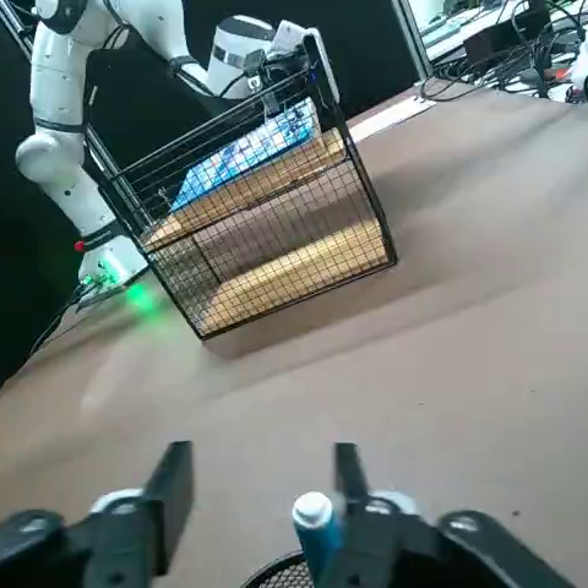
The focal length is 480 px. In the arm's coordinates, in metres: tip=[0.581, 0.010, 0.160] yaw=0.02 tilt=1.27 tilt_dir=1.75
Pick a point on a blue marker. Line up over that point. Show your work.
Blue marker: pixel (314, 524)
Where the gripper would land: (305, 518)
Gap right in the image ≈ 0.003 m
Gap up in the image ≈ -0.003 m
Image right, in the arm's axes = (cos(yaw), sin(yaw)) = (cos(0.02), sin(0.02)) = (1.000, 0.020)
Image up, in the arm's axes = (-sin(yaw), cos(yaw)) = (-0.020, 1.000)
Move = gap right × image right + gap up × image up = 0.003 × (1.000, 0.020) + (-0.003) × (-0.020, 1.000) = (0.003, -0.003) m
New position = tip + move = (0.581, 0.010) + (0.003, -0.003) = (0.584, 0.007) m
Distance to move = √(0.003² + (-0.003)²) = 0.004 m
Lined up before the move (within 0.02 m)? 0.004 < 0.02, so yes
